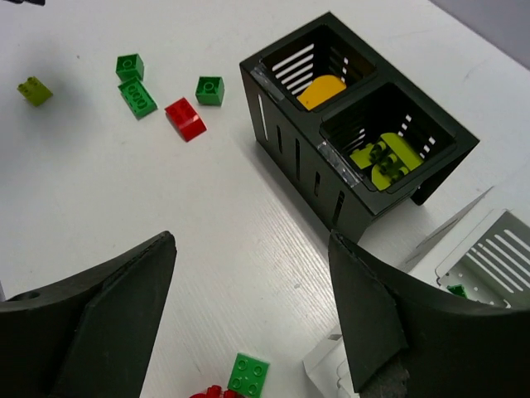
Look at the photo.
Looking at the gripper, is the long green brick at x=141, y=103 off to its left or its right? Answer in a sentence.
Relative to the gripper, the long green brick at x=141, y=103 is on the left.

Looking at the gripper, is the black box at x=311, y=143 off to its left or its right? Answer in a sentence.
Relative to the gripper, the black box at x=311, y=143 is on the right.

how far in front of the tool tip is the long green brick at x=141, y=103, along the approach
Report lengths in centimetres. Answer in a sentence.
The fingertips would draw even with the long green brick at x=141, y=103 after a forward move of 31.5 centimetres.

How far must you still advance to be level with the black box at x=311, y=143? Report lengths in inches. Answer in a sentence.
The approach depth from the fingertips to the black box at x=311, y=143 is about 4.8 inches.

